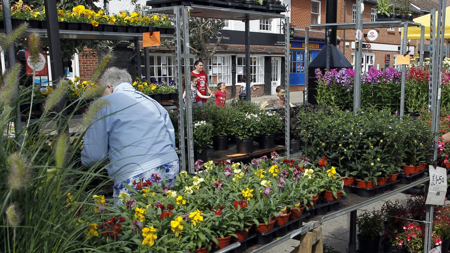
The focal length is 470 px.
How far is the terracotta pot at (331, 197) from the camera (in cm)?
272.9
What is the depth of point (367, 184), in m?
3.043
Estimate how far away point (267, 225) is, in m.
2.271
